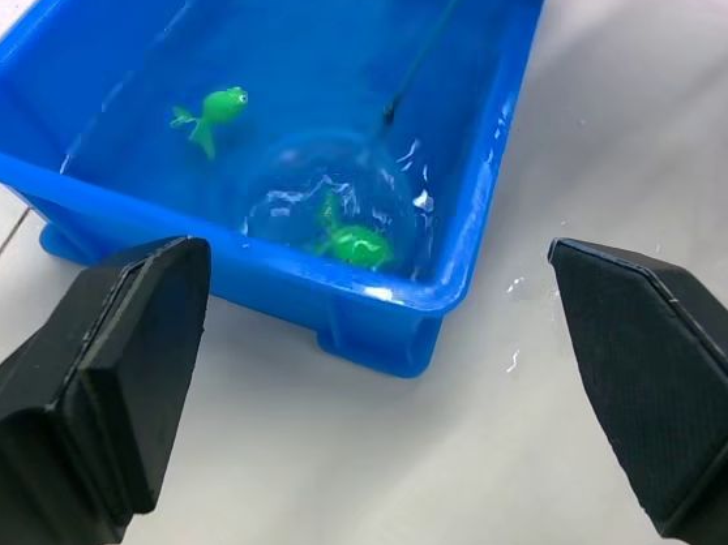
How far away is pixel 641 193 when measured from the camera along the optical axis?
27.5 centimetres

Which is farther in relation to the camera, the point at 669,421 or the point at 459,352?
the point at 459,352

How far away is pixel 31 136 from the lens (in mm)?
214

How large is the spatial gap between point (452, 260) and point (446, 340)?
2.89 inches

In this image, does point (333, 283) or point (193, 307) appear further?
point (333, 283)

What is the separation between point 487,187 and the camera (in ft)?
0.573

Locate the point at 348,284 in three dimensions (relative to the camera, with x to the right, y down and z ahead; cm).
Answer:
(-0.5, 0.4, 15.4)

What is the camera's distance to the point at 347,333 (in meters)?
0.201

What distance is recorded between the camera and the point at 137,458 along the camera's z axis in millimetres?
63

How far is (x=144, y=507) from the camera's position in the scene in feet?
0.221

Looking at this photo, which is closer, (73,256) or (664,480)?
(664,480)

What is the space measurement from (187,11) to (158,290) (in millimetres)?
252

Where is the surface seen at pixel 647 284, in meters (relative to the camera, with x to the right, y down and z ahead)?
(0.039, 0.002, 0.071)

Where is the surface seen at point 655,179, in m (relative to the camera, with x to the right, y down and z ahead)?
(0.159, -0.051, 0.280)

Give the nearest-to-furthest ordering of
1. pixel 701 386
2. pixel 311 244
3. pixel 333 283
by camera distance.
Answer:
pixel 701 386 < pixel 333 283 < pixel 311 244

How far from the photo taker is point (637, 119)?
0.300 metres

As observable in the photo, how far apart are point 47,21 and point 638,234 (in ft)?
0.942

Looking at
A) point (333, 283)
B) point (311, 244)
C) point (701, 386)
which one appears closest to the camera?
point (701, 386)

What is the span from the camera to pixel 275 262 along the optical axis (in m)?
0.156

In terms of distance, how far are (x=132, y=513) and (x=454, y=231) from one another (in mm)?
125

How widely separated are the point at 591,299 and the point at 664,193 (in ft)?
0.757

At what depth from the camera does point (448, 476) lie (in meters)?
0.203
